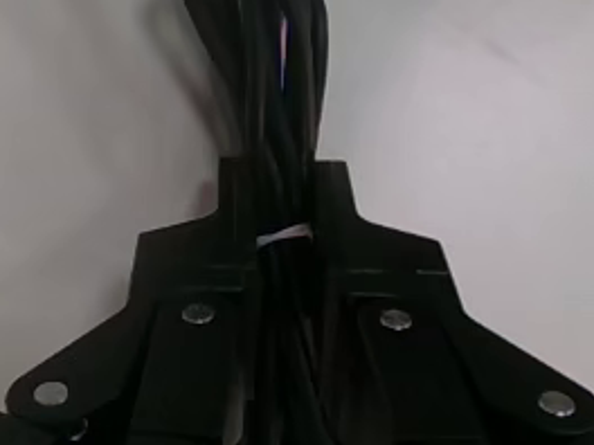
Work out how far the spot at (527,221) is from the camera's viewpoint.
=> 22.8 centimeters.
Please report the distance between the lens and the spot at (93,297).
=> Estimated at 18.7 centimeters.
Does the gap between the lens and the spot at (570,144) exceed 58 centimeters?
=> No.
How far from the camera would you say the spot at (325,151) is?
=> I'd say 21.0 centimeters.
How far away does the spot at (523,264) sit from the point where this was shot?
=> Estimated at 22.5 centimeters.
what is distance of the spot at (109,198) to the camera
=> That's 19.1 centimeters.
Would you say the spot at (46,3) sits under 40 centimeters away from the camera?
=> Yes.
